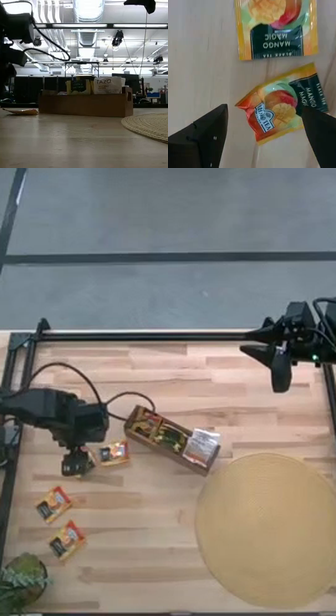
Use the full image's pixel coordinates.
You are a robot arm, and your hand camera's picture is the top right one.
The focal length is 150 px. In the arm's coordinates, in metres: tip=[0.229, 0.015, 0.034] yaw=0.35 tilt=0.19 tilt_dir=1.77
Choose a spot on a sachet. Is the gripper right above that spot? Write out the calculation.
Sachet: at (283, 108)
Going straight down, the gripper lands at: (264, 101)
Offset right in the picture ≈ 0.017 m
Offset up in the picture ≈ -0.006 m
Picture right, in the arm's axes = (cos(yaw), sin(yaw)) = (cos(0.35), sin(0.35)) = (0.939, 0.343)
Picture up, in the arm's axes = (-sin(yaw), cos(yaw)) = (-0.343, 0.939)
Move = offset right · picture right + offset up · picture up = 0.017 · (0.939, 0.343) + (-0.006) · (-0.343, 0.939) = (0.018, 0.000) m
New position = tip + move = (0.229, 0.015) + (0.018, 0.000) = (0.247, 0.015) m
Distance to move = √(0.018² + 0.000²) = 0.018 m
Lined up (within 0.02 m)? 0.018 < 0.02, so yes
